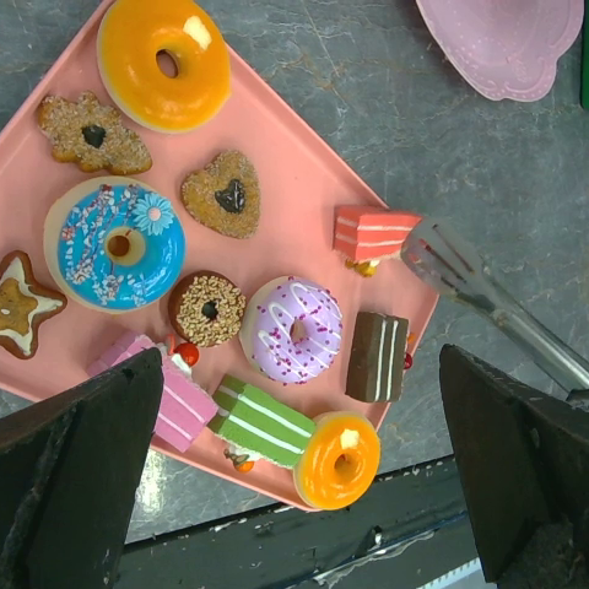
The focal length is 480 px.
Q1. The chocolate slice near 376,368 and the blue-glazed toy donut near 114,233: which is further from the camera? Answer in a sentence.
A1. Looking at the chocolate slice near 376,368 and the blue-glazed toy donut near 114,233, the one further back is the chocolate slice.

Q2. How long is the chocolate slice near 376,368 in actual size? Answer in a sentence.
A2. At its longest, the chocolate slice near 376,368 measures roughly 0.063 m.

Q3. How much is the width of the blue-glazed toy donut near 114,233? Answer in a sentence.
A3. Measured across, the blue-glazed toy donut near 114,233 comes to 0.066 m.

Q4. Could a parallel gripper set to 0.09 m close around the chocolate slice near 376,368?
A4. yes

